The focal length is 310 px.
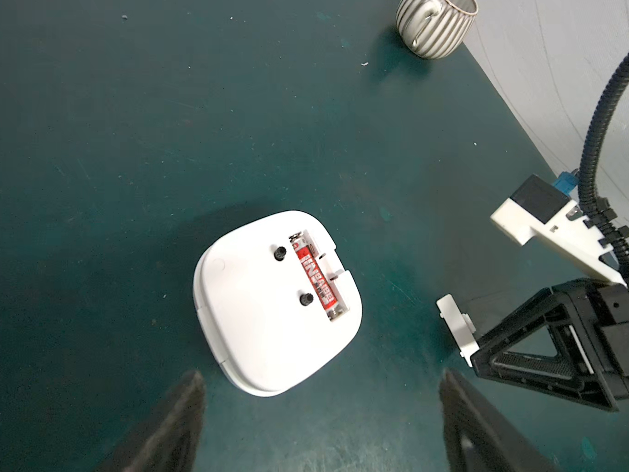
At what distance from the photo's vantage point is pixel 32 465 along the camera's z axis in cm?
14.1

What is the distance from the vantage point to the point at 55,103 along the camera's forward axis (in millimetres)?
197

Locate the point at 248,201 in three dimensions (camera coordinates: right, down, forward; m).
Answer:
(-0.050, -0.025, 0.233)

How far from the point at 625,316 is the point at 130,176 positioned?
1.030 ft

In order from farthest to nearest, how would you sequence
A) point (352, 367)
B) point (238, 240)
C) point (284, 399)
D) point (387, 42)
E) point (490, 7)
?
point (490, 7), point (387, 42), point (352, 367), point (284, 399), point (238, 240)

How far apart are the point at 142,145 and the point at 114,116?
0.026 metres

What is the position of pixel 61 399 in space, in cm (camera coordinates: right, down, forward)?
(-11.8, 7.1, 15.1)

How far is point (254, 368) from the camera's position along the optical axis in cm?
15.2

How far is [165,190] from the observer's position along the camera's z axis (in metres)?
0.207

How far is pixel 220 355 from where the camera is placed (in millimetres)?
157

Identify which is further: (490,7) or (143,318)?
(490,7)

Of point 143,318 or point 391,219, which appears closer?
point 143,318

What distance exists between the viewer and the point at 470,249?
0.328m

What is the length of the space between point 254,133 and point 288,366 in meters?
0.178

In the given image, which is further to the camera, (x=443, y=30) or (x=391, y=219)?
(x=443, y=30)

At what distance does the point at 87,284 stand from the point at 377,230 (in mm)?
212

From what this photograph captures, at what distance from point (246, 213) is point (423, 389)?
182 millimetres

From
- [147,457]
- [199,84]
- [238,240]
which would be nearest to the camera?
[147,457]

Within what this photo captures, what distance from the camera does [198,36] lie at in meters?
0.272

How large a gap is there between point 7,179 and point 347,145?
0.247 meters

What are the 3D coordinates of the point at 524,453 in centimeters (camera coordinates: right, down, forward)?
(4.6, 4.4, 6.8)

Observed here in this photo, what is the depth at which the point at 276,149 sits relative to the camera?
0.863 ft

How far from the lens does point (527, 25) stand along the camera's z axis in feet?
1.627
